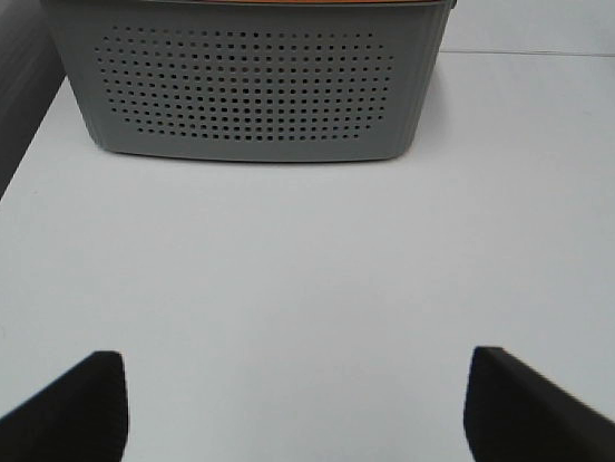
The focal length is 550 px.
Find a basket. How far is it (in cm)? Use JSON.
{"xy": [253, 100], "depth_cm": 48.3}
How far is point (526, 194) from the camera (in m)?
0.530
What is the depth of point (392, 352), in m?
0.411
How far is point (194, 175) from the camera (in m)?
0.535
